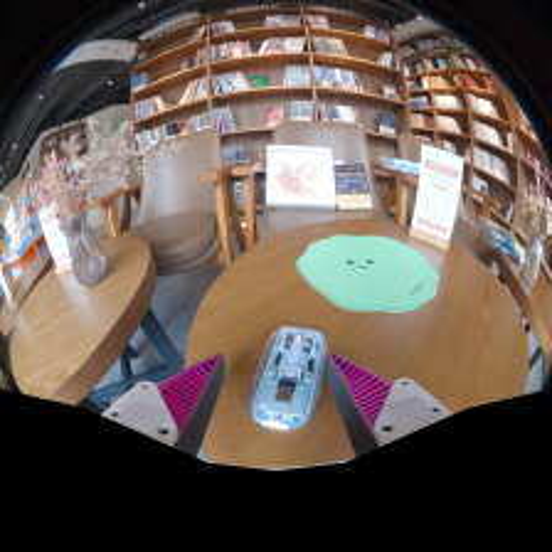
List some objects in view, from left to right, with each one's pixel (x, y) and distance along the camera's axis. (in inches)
1. brown leather chair: [183, 215], 35.8 in
2. white framed picture: [304, 178], 33.5 in
3. brown leather chair: [346, 141], 33.5 in
4. dark blue book: [351, 181], 32.9 in
5. mint green mouse pad: [356, 272], 12.6 in
6. dark blue book: [385, 121], 56.3 in
7. white sign stand: [439, 173], 12.2 in

